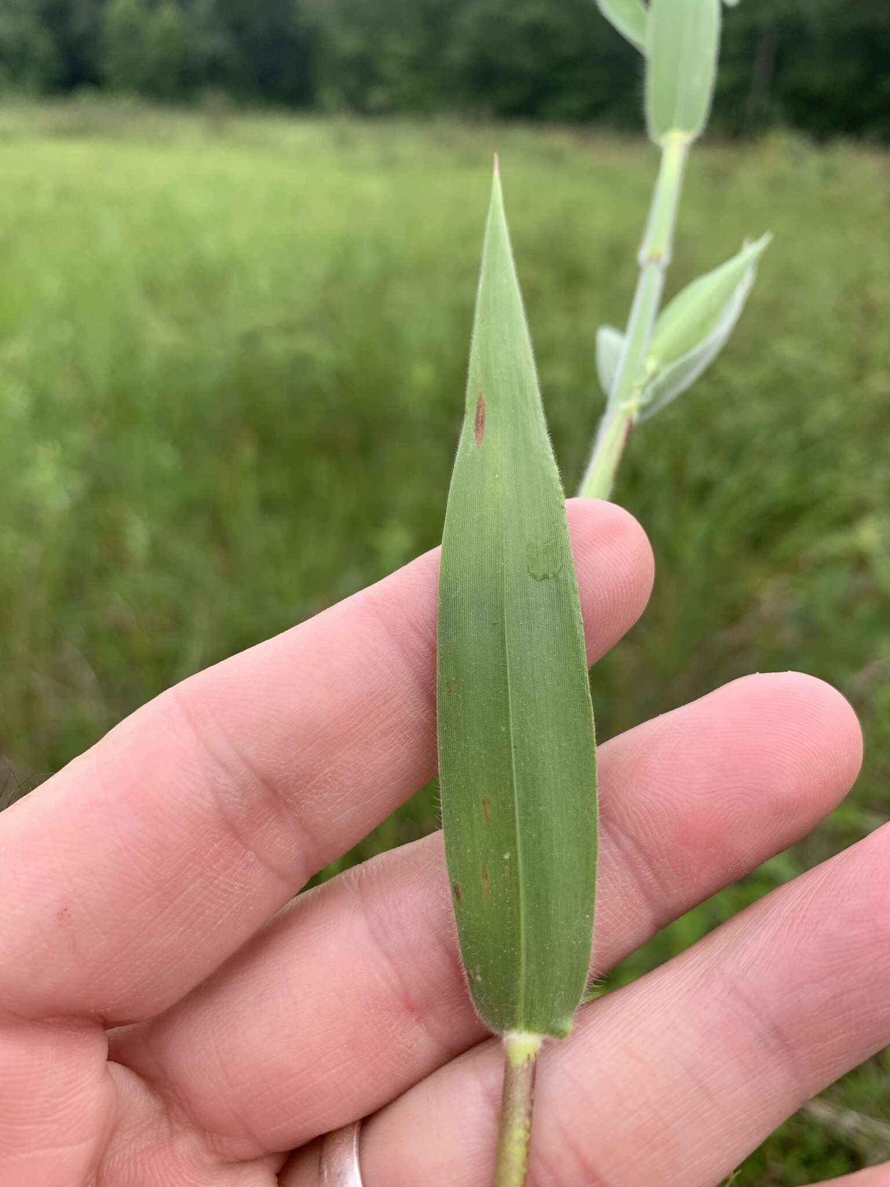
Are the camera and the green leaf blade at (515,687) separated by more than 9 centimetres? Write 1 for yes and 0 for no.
1
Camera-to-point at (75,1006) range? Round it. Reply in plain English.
The point at (75,1006) sits about 12 centimetres away.
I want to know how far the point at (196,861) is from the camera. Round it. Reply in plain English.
12 centimetres from the camera.
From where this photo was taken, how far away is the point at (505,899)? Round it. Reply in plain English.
The depth is 11 centimetres.
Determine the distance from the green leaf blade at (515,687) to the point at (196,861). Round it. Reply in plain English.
I get 4 centimetres.
